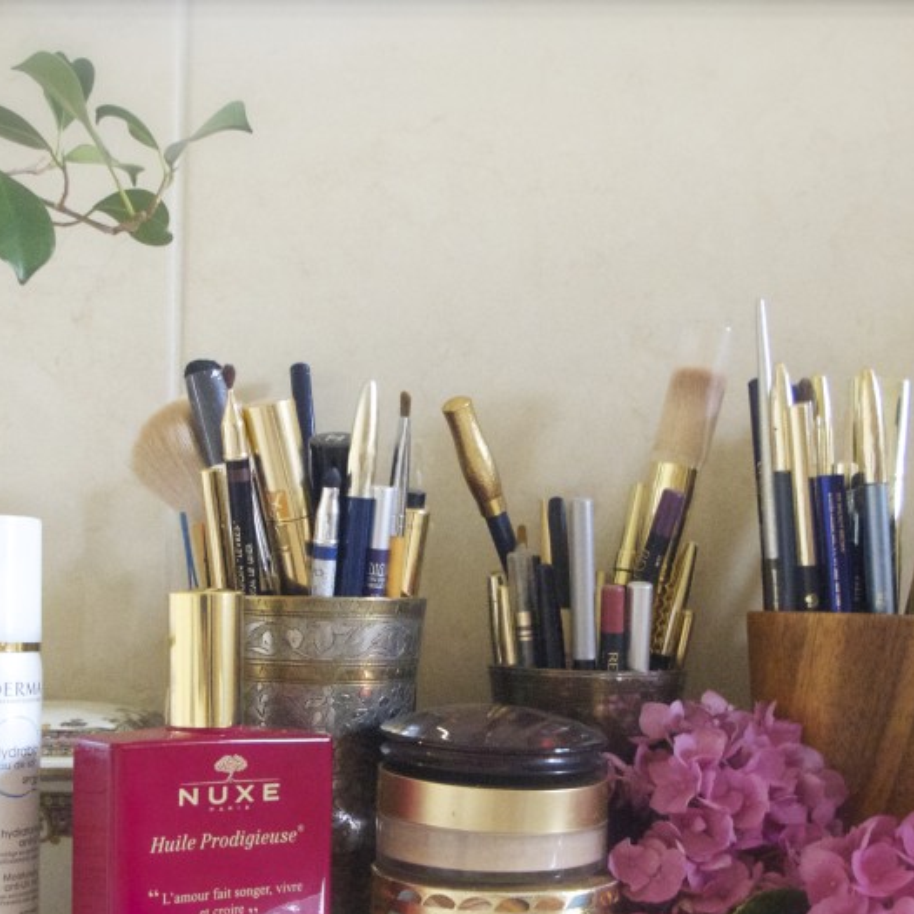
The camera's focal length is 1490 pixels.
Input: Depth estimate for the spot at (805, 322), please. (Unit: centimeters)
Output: 53.9 cm
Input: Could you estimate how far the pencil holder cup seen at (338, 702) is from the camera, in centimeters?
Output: 46.5 cm
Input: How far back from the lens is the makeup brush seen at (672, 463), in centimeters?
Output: 50.3 cm
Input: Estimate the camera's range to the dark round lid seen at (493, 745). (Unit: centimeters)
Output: 42.5 cm
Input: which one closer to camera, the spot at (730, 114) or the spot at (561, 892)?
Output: the spot at (561, 892)
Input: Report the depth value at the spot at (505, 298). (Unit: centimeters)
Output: 54.6 cm
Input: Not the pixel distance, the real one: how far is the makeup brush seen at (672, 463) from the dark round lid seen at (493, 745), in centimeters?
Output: 13.6 cm
